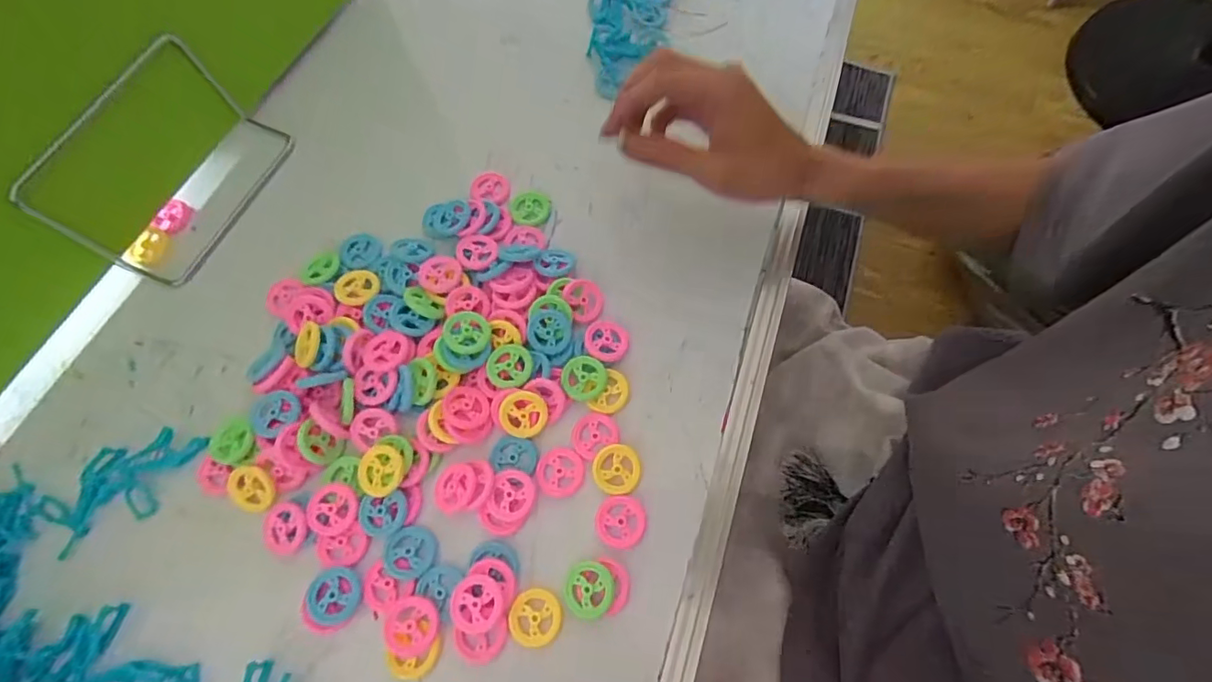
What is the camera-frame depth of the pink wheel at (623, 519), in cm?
31.5
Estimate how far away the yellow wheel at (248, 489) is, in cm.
32.2
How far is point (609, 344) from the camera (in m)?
0.348
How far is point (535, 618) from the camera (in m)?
0.295
